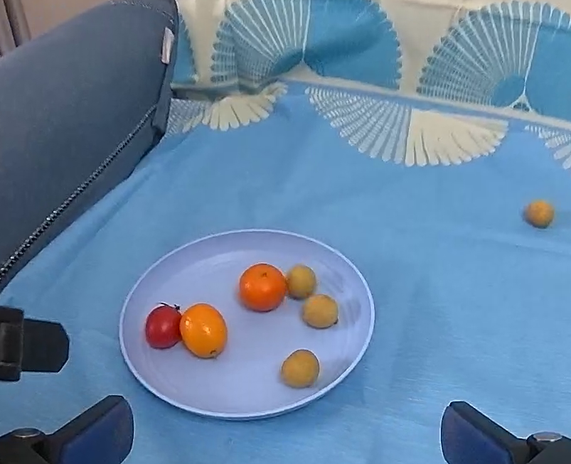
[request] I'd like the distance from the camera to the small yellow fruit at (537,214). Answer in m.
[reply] 0.480 m.
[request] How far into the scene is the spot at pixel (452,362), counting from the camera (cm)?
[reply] 37.4 cm.
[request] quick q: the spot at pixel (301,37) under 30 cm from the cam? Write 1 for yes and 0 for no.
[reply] 0
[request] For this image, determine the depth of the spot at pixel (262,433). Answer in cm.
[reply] 33.1 cm.
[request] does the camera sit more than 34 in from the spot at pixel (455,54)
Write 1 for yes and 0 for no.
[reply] 0
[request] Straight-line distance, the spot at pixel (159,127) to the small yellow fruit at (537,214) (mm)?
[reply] 487 mm.
